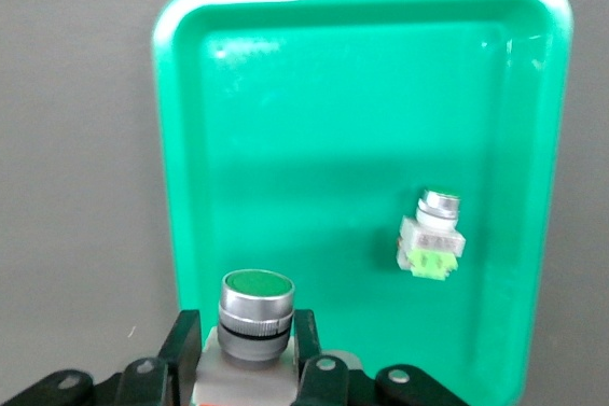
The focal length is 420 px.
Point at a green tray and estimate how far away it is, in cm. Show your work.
Location: (321, 100)
Edges: (164, 150), (549, 200)
Apparent size = sqrt((549 - 164)^2 + (200 - 150)^2) = 388 px
Actual size: about 27.0 cm
Distance = focal length * actual size / apparent size = 420 * 27.0 / 388 = 29.2 cm
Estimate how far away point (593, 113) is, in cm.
30.4
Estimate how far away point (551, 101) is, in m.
0.272
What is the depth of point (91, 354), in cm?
36.4
